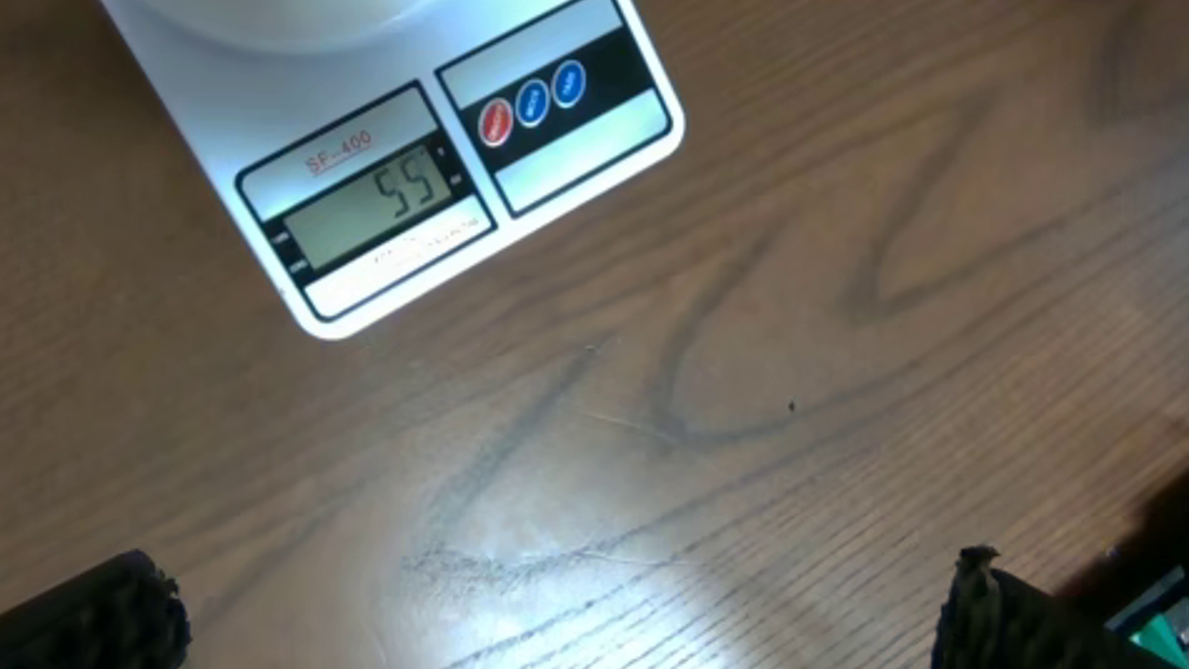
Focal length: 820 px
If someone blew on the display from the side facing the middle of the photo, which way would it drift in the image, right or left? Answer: Left.
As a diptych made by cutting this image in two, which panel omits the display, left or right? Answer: Right.
